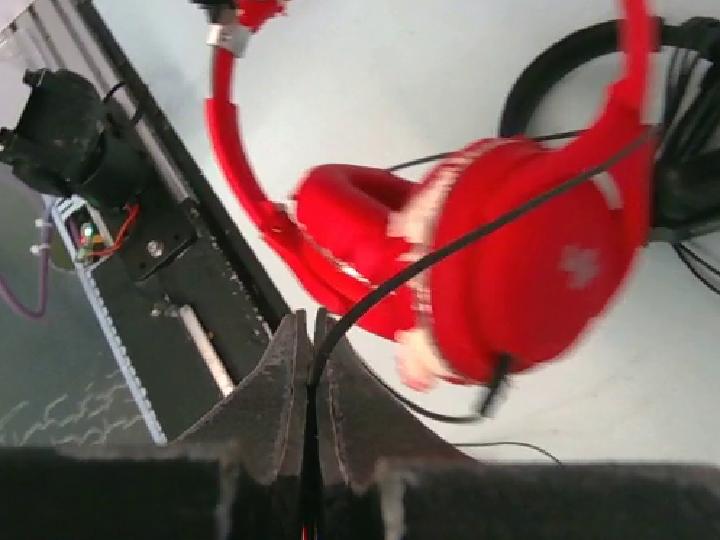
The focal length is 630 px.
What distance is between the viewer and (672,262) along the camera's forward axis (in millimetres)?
412

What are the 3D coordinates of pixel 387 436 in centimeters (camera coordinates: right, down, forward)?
(0.3, 2.1, 7.9)

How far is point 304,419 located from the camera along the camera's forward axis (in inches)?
3.43

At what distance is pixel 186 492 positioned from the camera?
3.2 cm

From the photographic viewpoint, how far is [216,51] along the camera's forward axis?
0.898 feet

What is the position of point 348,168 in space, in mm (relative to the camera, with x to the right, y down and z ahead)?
(-5, -42, 256)

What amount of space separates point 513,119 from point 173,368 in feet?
1.069

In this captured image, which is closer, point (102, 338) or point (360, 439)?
point (360, 439)

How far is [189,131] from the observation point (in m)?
0.573

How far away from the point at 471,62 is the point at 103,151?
1.013 ft

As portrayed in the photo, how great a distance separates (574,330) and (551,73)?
29.0cm

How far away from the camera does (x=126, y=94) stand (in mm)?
613

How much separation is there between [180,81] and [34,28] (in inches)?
9.66

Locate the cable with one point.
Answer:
[429, 259]

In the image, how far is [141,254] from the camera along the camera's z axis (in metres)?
0.543

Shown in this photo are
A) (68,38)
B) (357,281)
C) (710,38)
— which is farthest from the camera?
(68,38)

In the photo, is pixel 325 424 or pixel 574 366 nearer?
pixel 325 424

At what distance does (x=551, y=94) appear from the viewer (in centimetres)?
46.9
